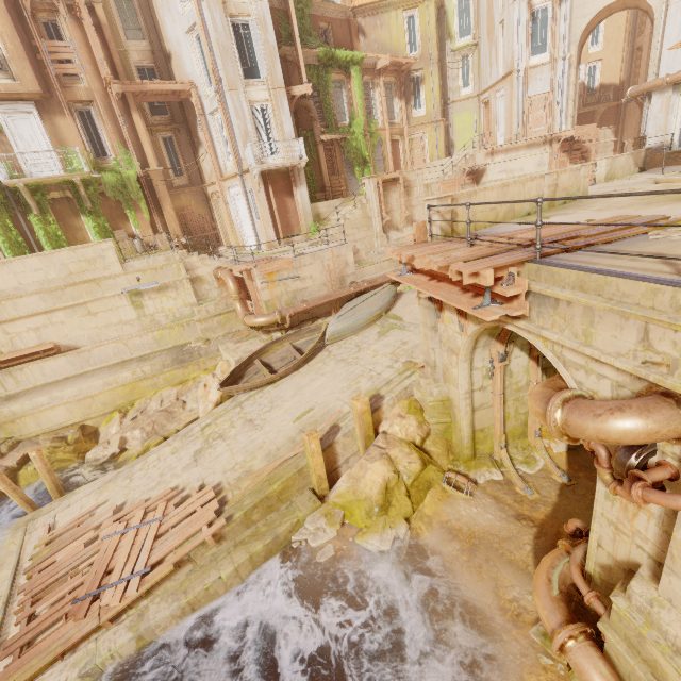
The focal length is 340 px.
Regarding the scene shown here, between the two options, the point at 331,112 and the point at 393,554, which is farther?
the point at 331,112

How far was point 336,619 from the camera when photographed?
7711 mm

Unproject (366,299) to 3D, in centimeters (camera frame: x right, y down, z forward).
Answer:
(126, -198, 1648)

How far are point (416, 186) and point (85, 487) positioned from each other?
79.3 ft

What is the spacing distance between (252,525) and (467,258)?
8.74 meters

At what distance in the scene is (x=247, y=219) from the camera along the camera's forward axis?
22.0 meters

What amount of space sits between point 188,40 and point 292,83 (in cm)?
606

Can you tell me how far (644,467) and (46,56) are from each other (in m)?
27.4

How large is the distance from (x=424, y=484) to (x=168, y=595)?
22.7 feet

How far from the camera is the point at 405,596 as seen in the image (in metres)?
7.73

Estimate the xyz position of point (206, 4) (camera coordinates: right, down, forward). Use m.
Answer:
(-6.65, -16.71, 16.95)

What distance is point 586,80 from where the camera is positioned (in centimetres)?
3100

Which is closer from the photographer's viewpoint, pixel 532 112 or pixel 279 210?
pixel 279 210

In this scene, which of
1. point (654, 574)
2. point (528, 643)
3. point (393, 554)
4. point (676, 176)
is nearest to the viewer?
point (654, 574)

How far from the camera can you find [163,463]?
12195 mm

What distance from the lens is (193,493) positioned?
33.3ft

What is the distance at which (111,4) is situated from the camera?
1927 centimetres

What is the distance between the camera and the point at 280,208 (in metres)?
21.3

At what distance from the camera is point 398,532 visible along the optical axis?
8.76m

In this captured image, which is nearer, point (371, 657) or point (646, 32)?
point (371, 657)

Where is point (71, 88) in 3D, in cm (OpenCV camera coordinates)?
(-1415, -1326, 1794)

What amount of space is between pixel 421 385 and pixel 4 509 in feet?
54.8

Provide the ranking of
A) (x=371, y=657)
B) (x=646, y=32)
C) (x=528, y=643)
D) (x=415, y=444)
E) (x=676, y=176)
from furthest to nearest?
(x=646, y=32) > (x=676, y=176) > (x=415, y=444) > (x=371, y=657) > (x=528, y=643)
